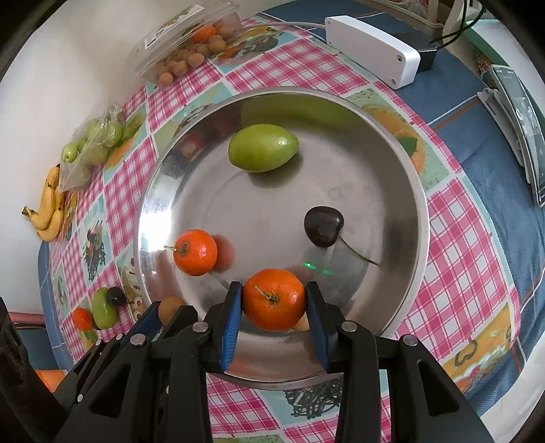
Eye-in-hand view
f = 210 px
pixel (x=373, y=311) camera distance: 12.0 centimeters.
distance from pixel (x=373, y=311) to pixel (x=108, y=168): 40.0 centimeters.
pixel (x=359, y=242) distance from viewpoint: 14.4 centimeters.
